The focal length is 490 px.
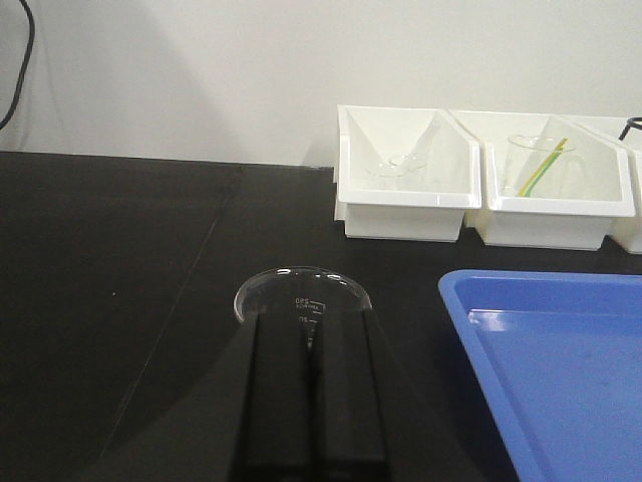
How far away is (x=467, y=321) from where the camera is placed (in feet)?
1.230

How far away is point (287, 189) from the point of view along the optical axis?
0.709 m

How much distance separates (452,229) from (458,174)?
6.3 cm

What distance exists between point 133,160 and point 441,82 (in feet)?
1.643

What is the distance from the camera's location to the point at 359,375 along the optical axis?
3.38 inches

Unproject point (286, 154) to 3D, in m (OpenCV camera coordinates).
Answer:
(-0.038, -0.108, 0.805)

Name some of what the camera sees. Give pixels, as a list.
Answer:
- beaker (302, 291)

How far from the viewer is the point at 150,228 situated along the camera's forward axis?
0.580 m

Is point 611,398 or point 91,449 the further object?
point 611,398

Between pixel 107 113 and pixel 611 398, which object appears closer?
pixel 611 398

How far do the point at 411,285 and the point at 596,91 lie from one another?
1.632 feet

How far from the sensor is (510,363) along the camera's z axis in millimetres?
383

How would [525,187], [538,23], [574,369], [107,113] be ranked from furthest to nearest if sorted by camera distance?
1. [107,113]
2. [538,23]
3. [525,187]
4. [574,369]

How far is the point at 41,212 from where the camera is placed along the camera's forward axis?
1.997ft

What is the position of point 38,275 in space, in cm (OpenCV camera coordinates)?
(-26.0, 5.3, 47.7)

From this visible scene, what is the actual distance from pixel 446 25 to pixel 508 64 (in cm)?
11.0

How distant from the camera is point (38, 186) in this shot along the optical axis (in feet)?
2.249

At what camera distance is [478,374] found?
12.70 inches
